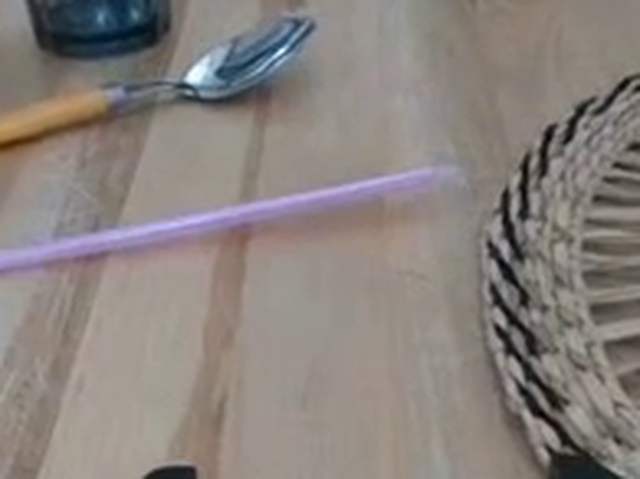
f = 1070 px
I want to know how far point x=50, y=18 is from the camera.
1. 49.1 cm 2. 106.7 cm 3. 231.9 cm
1. 49.1 cm
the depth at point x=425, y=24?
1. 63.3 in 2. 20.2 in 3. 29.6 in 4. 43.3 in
2. 20.2 in
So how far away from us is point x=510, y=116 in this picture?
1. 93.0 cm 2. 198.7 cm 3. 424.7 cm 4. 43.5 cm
4. 43.5 cm
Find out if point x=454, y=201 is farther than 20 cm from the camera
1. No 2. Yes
2. Yes
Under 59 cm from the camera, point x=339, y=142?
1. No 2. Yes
2. Yes
